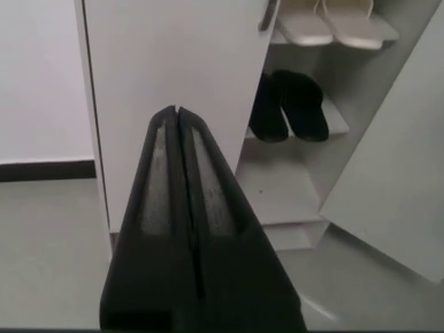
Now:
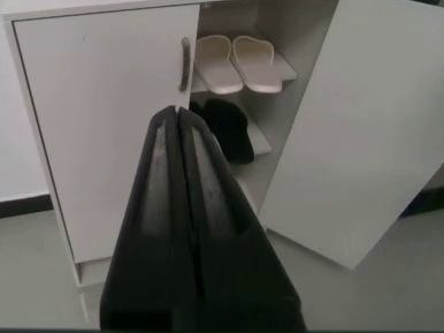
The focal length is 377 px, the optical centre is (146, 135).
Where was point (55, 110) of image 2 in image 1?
[112, 34]
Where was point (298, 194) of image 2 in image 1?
[378, 184]
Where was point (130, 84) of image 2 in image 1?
[203, 12]
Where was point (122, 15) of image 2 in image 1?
out of view
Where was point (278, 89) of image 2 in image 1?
[378, 46]
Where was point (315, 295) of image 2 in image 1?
[379, 309]
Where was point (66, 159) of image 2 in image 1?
[116, 102]
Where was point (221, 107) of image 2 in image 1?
[291, 77]
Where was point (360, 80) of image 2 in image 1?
out of view
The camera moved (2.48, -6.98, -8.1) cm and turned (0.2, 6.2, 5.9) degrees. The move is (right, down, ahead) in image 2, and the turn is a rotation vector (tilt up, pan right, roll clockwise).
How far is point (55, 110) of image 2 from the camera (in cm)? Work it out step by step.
Same point in image 1: (112, 34)
Lens distortion: small
With the camera's turn undone = (112, 34) rotated by (-0.2, -6.2, -5.9) degrees = (60, 40)
Disparity in y = 40 - 110 = -70 px
Pixels from centre = 40 - 135 = -95 px
Depth = (focal length · move down - pixels from centre · move ahead) / disparity = (377 · (-6.98) - (-95) · (-8.1)) / (-70) = (-2631.46 - 769.5) / (-70) = -3400.96 / (-70) = 48.6 cm
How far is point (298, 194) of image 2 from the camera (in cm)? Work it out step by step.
Same point in image 1: (378, 184)
Lens distortion: small
With the camera's turn undone = (378, 184) rotated by (-0.2, -6.2, -5.9) degrees = (329, 162)
Disparity in y = 162 - 194 = -32 px
Pixels from centre = 162 - 135 = 27 px
Depth = (focal length · move down - pixels from centre · move ahead) / disparity = (377 · (-6.98) - 27 · (-8.1)) / (-32) = (-2631.46 - (-218.7)) / (-32) = -2412.76 / (-32) = 75.4 cm
